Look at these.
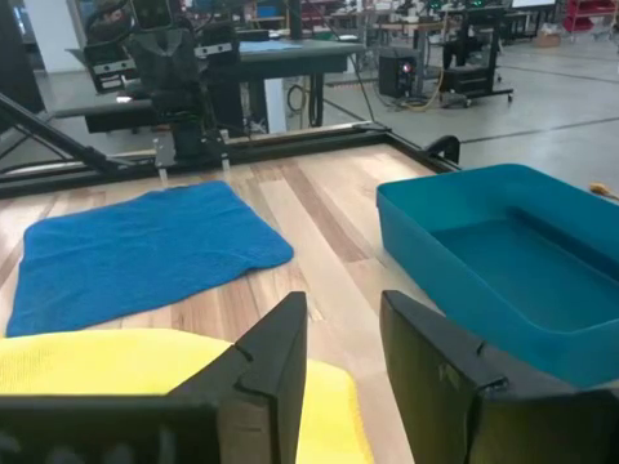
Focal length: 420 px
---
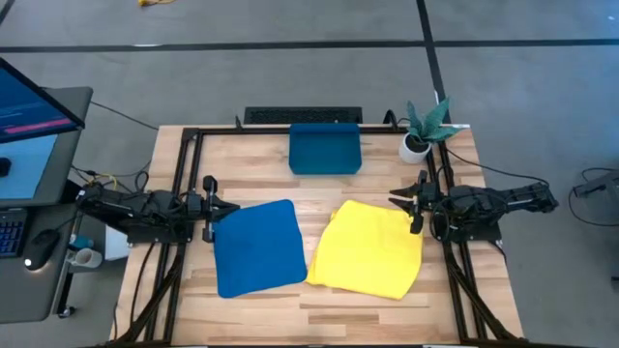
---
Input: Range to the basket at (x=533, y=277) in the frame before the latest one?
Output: approx. 41.0 centimetres
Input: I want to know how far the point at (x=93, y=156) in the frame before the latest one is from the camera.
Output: approx. 69.9 centimetres
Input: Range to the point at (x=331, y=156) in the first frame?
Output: approx. 76.6 centimetres
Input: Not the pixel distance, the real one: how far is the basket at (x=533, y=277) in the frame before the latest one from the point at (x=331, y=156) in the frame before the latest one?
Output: approx. 43.7 centimetres
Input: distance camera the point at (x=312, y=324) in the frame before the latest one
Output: approx. 36.3 centimetres
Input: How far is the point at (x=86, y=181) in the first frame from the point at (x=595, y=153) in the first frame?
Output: approx. 361.7 centimetres
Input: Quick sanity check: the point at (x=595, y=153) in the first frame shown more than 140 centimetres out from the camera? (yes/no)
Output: yes
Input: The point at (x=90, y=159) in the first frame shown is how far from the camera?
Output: approx. 69.6 centimetres
